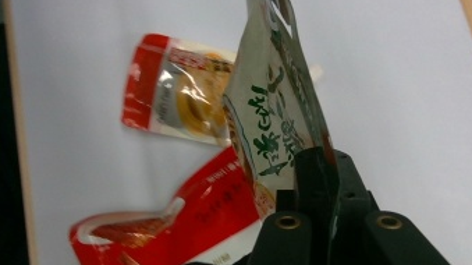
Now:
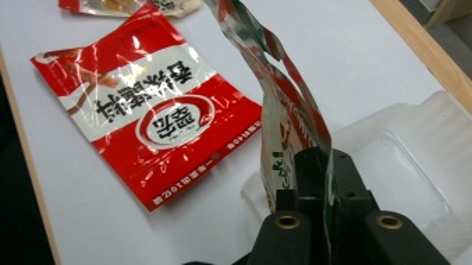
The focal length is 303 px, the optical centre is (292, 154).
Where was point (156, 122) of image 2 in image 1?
out of view
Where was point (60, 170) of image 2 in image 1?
out of view
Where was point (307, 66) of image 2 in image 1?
hidden
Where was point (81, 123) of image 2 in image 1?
out of view
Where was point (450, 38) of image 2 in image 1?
out of view
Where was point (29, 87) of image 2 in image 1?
[63, 262]
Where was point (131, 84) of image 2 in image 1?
out of view
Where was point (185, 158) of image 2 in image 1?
out of view
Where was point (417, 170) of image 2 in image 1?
out of view
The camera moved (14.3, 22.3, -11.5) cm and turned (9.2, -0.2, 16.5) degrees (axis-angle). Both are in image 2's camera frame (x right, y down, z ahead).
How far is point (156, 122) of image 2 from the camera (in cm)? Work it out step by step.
Same point in image 1: out of view, so can't triangulate
Depth ≈ 31.9 cm
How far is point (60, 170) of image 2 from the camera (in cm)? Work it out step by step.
Same point in image 1: out of view, so can't triangulate
Depth ≈ 28.0 cm
